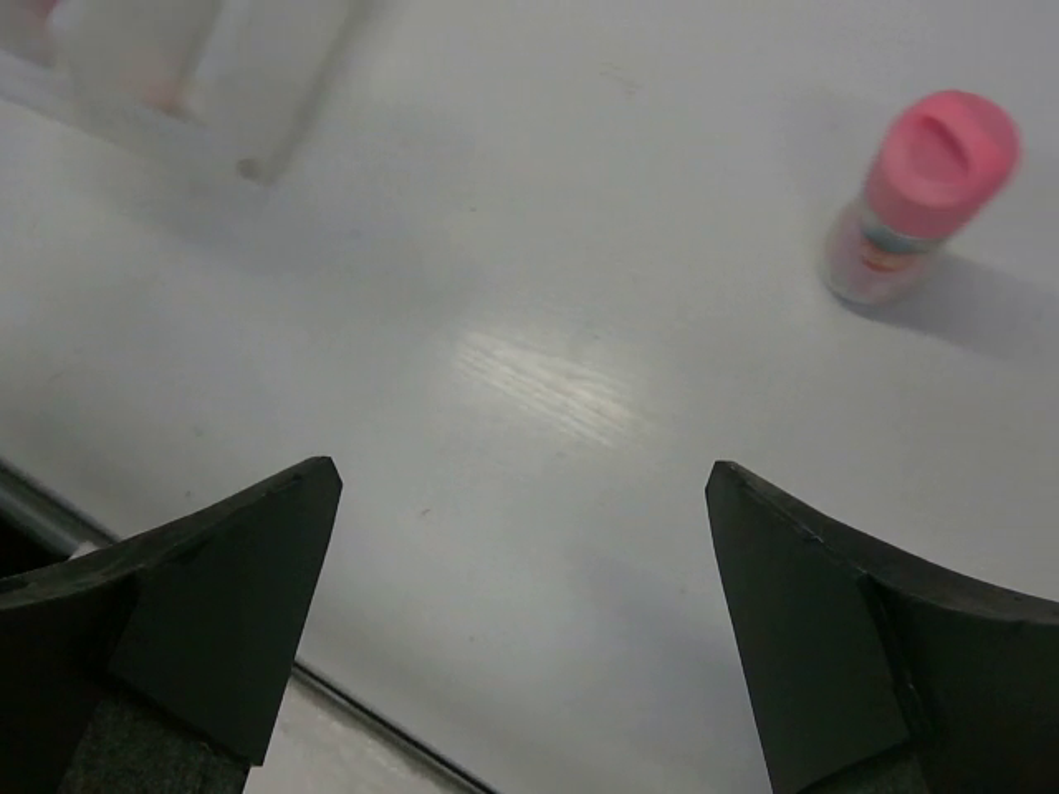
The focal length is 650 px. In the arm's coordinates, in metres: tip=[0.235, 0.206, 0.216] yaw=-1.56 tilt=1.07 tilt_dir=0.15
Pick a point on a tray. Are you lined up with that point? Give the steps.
Tray: at (250, 66)
Where the gripper would land, going straight down: (630, 497)
Gap right in the image ≈ -0.206 m
Gap up in the image ≈ 0.246 m
Image right, in the arm's axes = (cos(yaw), sin(yaw)) = (cos(-1.56), sin(-1.56)) = (0.011, -1.000)
Image up, in the arm's axes = (-sin(yaw), cos(yaw)) = (1.000, 0.011)
Move = gap right · image right + gap up · image up = -0.206 · (0.011, -1.000) + 0.246 · (1.000, 0.011) = (0.244, 0.209) m
New position = tip + move = (0.235, 0.206) + (0.244, 0.209) = (0.479, 0.415) m
Distance to move = √(0.244² + 0.209²) = 0.321 m
Lined up (within 0.02 m)? 0.321 ≥ 0.02, so no
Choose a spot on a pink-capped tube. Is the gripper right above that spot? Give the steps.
Pink-capped tube: at (919, 191)
Where the gripper would land, going straight down: (630, 497)
Gap right in the image ≈ 0.115 m
Gap up in the image ≈ 0.098 m
Image right, in the arm's axes = (cos(yaw), sin(yaw)) = (cos(-1.56), sin(-1.56)) = (0.011, -1.000)
Image up, in the arm's axes = (-sin(yaw), cos(yaw)) = (1.000, 0.011)
Move = gap right · image right + gap up · image up = 0.115 · (0.011, -1.000) + 0.098 · (1.000, 0.011) = (0.099, -0.114) m
New position = tip + move = (0.235, 0.206) + (0.099, -0.114) = (0.334, 0.092) m
Distance to move = √(0.099² + (-0.114)²) = 0.151 m
Lined up (within 0.02 m)? 0.151 ≥ 0.02, so no
